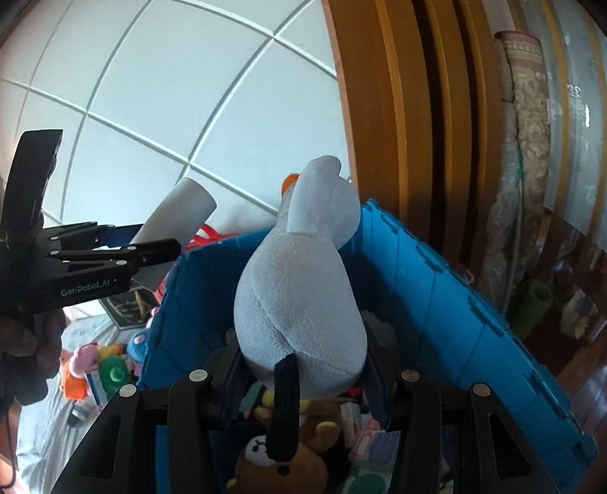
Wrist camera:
At what distance from the camera does point column 434, row 150 appear?
Answer: 570 mm
Depth check: which is nearer the camera, point column 388, row 137 or point column 402, row 345?
Answer: Point column 402, row 345
In the actual world, point column 404, row 175 is how far from point column 434, row 150?
Answer: 123 mm
Find the distance between point column 221, row 404 and the camera.
Answer: 65 mm
